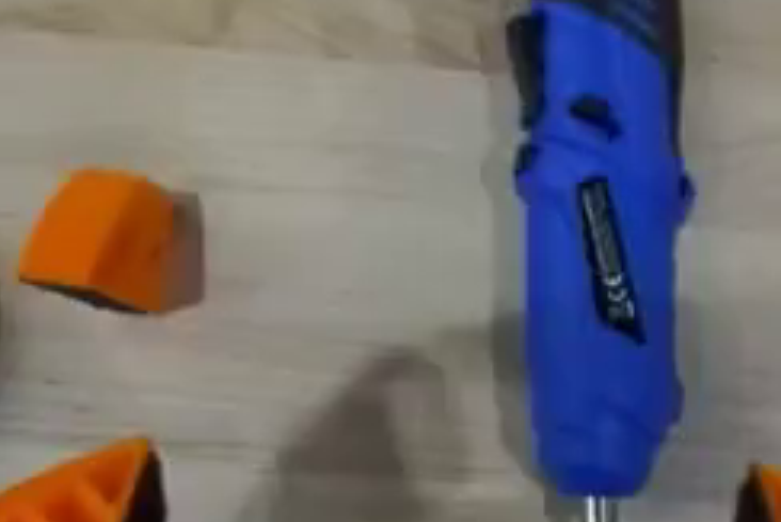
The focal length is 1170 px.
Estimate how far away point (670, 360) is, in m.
0.35
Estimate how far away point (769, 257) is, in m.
0.39
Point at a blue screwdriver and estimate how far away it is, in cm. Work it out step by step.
Position in the image: (600, 59)
Opposite edges: (527, 211), (690, 203)
Size in the image = √((690 − 527)² + (211 − 203)²) = 163 px
Real size ≈ 5.1 cm
Depth = focal length × real size / size in the image = 1170 × 5.1 / 163 = 36.6 cm
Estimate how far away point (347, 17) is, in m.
0.39
